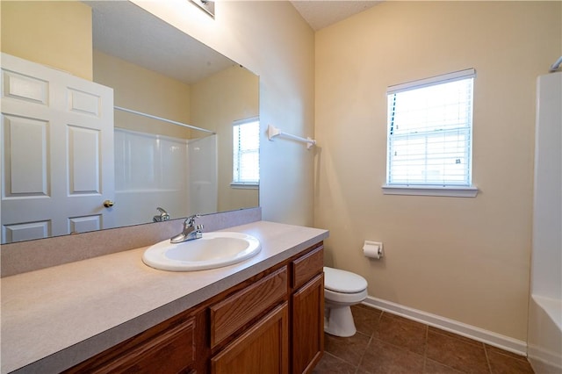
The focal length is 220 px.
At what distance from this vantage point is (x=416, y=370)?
4.51ft

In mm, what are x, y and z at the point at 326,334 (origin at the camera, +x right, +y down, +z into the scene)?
(348, 1140, 1708)

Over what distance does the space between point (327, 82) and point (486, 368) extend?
2529 millimetres

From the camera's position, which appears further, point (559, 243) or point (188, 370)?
point (559, 243)

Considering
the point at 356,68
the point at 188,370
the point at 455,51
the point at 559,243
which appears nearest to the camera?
the point at 188,370

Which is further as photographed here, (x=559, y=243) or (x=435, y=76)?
(x=435, y=76)

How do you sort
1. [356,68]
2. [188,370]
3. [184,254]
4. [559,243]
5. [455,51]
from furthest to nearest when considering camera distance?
[356,68], [455,51], [559,243], [184,254], [188,370]

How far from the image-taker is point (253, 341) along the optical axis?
2.79 feet

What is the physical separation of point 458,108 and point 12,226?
2543 mm

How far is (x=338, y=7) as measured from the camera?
6.59 feet

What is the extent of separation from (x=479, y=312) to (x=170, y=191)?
2292mm

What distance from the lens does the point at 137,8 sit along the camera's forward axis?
3.37 feet

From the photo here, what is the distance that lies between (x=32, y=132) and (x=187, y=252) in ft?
2.28

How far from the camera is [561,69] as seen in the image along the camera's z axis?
1.36 meters

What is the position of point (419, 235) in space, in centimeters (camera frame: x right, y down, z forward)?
(115, 41, 185)

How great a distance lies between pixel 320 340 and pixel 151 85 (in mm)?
1702

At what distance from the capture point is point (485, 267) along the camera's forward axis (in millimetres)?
1620

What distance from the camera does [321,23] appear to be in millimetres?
2229

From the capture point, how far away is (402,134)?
1.92 metres

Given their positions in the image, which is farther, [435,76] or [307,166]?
[307,166]

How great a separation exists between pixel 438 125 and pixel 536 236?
0.96 meters

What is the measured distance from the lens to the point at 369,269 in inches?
81.7

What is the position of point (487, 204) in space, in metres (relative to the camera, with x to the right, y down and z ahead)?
(1.49, 0.12, 1.60)
